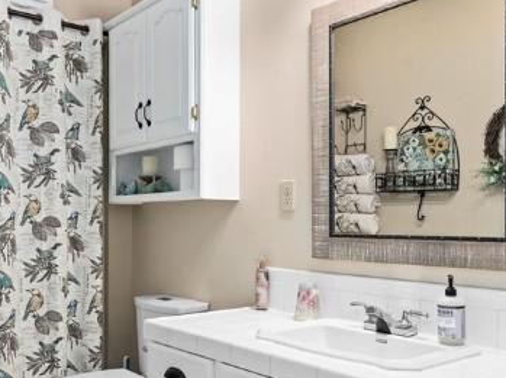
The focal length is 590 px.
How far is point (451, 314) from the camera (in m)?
1.523
